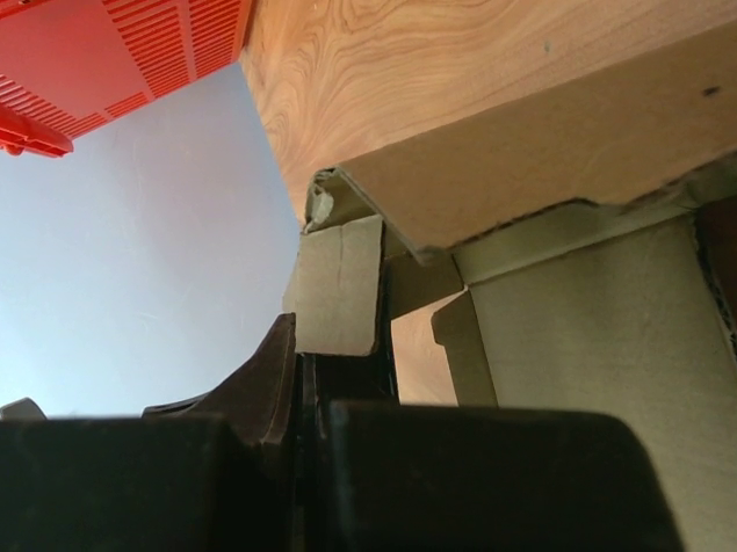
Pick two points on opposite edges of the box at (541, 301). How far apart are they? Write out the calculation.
Physical span ~ 9.3 cm
Endpoints: (297, 321), (720, 288)
Apparent span = sqrt((720 - 297)**2 + (321 - 288)**2) = 424 px
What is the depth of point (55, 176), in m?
0.66
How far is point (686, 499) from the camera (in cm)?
13.2
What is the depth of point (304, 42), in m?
0.33
